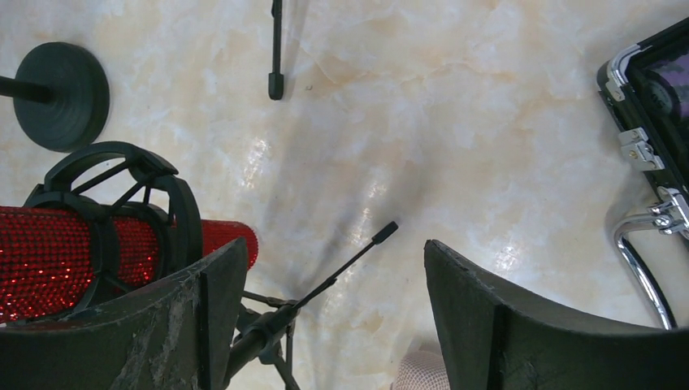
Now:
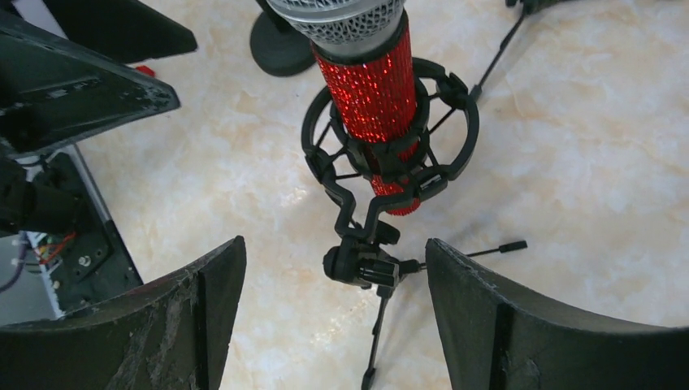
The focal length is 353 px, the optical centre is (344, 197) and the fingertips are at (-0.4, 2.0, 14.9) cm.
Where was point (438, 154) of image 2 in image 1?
[272, 167]
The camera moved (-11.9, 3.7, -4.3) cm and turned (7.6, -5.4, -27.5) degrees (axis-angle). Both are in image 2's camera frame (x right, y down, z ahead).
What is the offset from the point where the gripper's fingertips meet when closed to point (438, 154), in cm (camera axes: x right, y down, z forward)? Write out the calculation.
Same point in image 1: (272, 167)
Lens distortion: small
Without the rotation = (272, 167) rotated by (-7.6, 5.4, 27.5) degrees = (316, 191)
Shift in x = 316 − 438 = -122 px
Pixels from centre = 316 − 344 = -28 px
Depth = (focal length × move right − pixels from centre × move ahead) ÷ shift = (353 × (-11.9) − (-28) × (-4.3)) ÷ (-122) = (-4200.7 − 120.4) ÷ (-122) = -4321.1 ÷ (-122) = 35.4 cm
Right of the camera = (x − centre x) × depth ÷ focal length = (438 − 344) × 35.4 ÷ 353 = 9.4 cm
Down from the camera = (y − centre y) × depth ÷ focal length = (154 − 197) × 35.4 ÷ 353 = -4.3 cm
Offset = (right, down, depth) − fingertips = (9.4, -4.3, 35.4) − (-0.4, 2.0, 14.9) = (9.8, -6.3, 20.5) cm
Is that point where the fingertips would close? no
